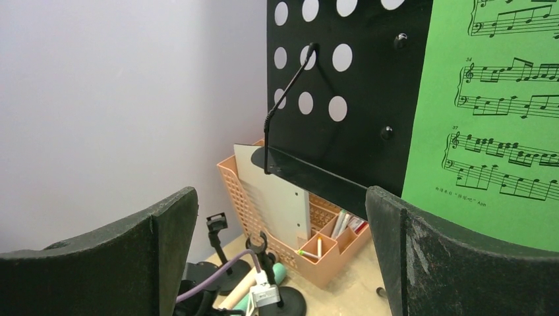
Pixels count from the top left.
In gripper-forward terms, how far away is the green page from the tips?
0.014 meters.
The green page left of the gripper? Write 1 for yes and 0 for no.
0
